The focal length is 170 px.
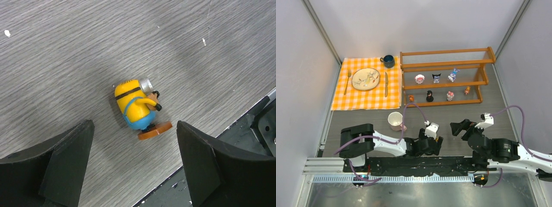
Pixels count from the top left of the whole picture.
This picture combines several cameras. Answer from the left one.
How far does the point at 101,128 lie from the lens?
0.510ft

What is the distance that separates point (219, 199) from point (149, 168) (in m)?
0.095

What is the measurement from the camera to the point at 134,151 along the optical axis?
0.534 ft

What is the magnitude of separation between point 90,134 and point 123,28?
0.103m

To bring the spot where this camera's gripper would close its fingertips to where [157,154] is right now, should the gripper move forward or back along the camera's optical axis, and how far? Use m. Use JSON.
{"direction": "forward", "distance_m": 0.019}

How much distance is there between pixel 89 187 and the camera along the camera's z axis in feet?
0.499

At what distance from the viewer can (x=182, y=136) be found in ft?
0.429

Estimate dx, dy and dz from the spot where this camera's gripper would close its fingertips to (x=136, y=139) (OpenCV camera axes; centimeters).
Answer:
(0.2, 1.5, 1.4)

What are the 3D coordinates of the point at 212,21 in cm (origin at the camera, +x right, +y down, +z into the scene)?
(8.2, -9.2, 18.6)

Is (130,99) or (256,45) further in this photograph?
(256,45)

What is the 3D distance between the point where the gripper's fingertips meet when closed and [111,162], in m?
0.042

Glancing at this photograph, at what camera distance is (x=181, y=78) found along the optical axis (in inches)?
6.93

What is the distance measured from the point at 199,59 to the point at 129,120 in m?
0.105

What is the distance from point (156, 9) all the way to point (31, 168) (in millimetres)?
171

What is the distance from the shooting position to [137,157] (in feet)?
0.537

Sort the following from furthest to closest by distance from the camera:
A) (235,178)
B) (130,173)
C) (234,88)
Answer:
(234,88)
(130,173)
(235,178)

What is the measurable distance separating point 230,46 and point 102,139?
17.3 centimetres

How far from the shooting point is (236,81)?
19.3 centimetres

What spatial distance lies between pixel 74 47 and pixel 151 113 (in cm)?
9.1

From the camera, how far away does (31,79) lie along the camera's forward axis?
0.464 ft

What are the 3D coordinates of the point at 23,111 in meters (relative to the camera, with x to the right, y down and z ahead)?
(-0.096, 0.005, 0.140)

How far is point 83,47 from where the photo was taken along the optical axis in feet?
0.499

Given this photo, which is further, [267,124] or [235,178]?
[267,124]

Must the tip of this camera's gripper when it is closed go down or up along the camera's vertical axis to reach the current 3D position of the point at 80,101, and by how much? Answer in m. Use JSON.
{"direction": "up", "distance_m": 0.020}

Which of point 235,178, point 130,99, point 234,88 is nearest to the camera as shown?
point 235,178

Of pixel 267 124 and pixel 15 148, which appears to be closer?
pixel 15 148

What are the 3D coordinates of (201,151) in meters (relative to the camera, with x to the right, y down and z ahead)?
(0.035, 0.026, 0.093)
